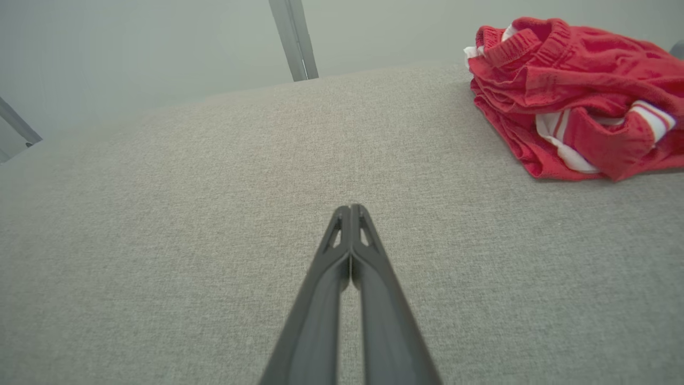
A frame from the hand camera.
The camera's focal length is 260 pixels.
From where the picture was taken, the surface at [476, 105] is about 26.2 centimeters away.
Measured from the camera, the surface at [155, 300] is 17.8 centimeters away.
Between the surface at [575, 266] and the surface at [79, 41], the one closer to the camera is the surface at [575, 266].
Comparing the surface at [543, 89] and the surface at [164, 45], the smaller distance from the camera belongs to the surface at [543, 89].
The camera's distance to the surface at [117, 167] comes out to 30.4 centimeters.
